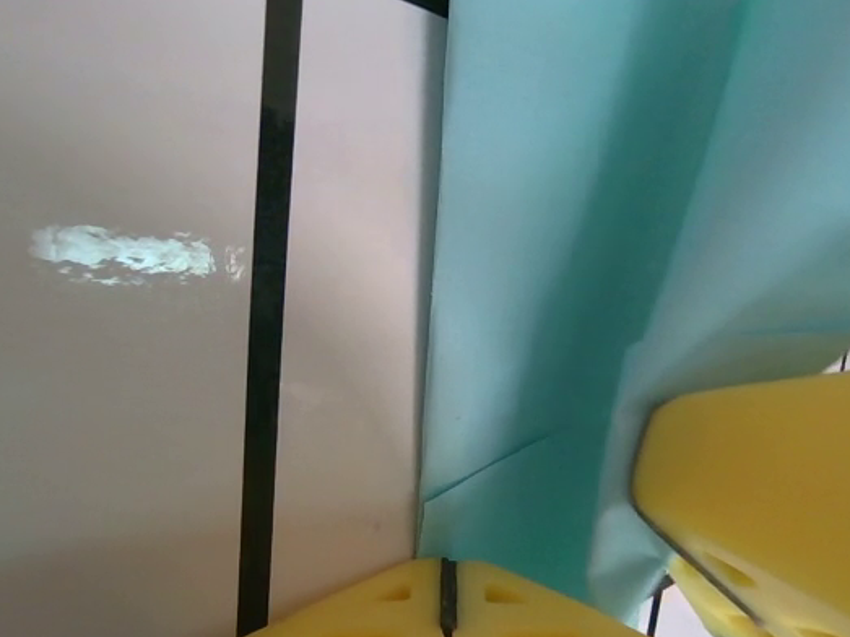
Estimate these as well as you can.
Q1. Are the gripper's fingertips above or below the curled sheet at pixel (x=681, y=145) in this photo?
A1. In the photo, the gripper's fingertips are below the curled sheet at pixel (x=681, y=145).

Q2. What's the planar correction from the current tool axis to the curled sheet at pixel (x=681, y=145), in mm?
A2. Shift 39 mm right and 57 mm up.

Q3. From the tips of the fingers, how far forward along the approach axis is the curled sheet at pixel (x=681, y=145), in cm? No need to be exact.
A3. 4 cm along the approach axis.

